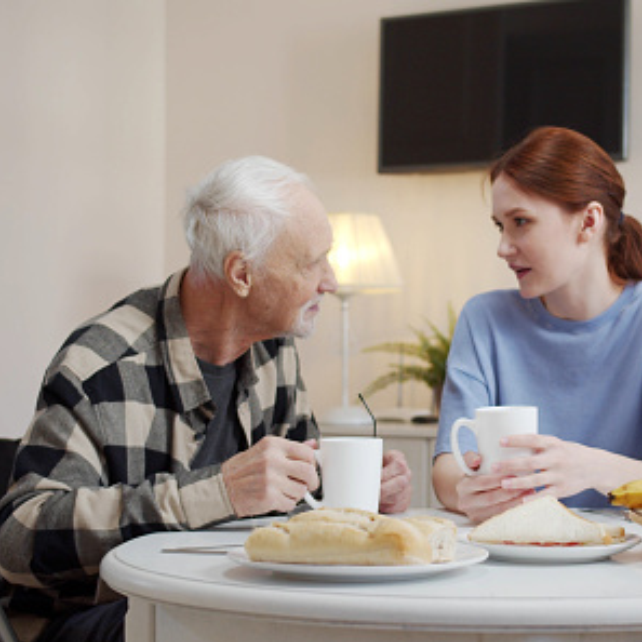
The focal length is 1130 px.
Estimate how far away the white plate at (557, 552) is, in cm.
119.0
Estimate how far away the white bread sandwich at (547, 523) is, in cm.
124.7
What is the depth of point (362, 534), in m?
1.068
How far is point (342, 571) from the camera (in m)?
1.061
